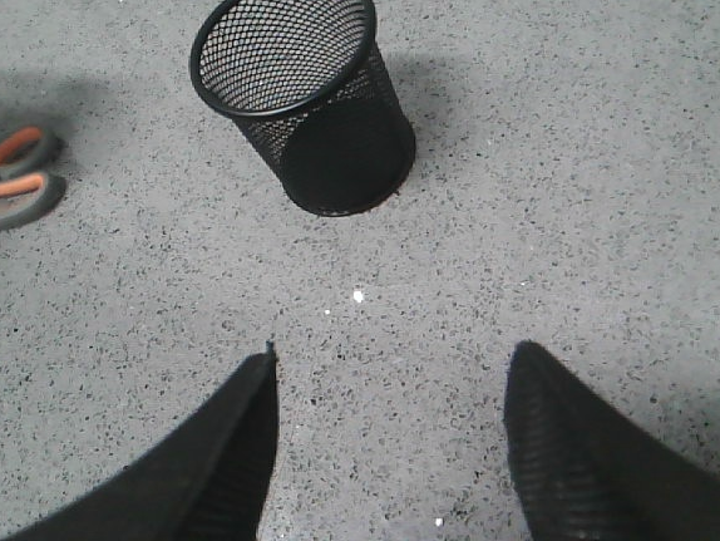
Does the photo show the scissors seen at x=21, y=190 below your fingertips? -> no
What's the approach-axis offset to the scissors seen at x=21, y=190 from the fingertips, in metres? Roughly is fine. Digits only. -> 0.29
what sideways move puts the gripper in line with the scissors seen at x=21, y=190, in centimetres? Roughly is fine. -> left 24
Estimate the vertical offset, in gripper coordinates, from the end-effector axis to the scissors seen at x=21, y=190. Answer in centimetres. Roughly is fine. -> down 5
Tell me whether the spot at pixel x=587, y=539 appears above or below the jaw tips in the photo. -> below
